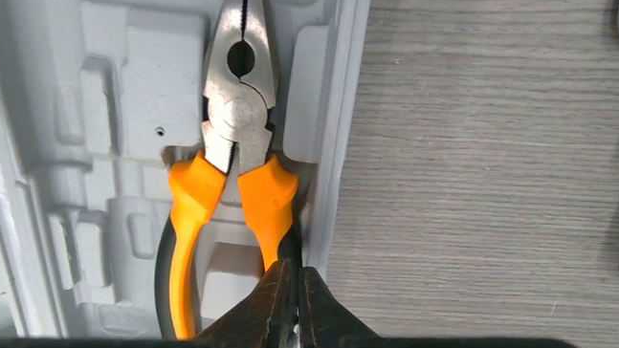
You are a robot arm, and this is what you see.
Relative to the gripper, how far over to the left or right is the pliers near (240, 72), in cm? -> Approximately 1.7 centimetres left.
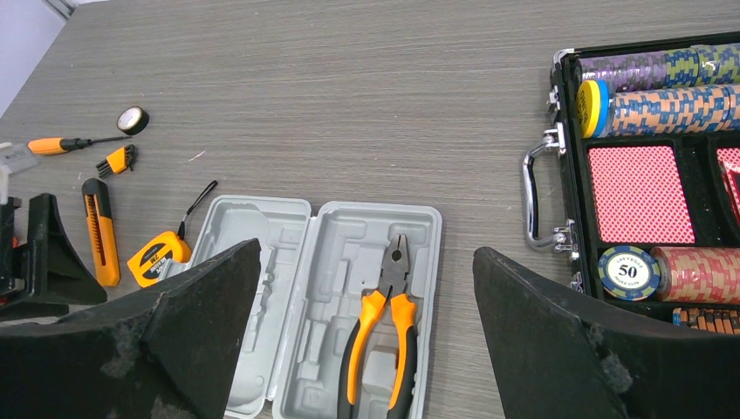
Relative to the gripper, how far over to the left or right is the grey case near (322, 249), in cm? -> Approximately 4.6 centimetres left.
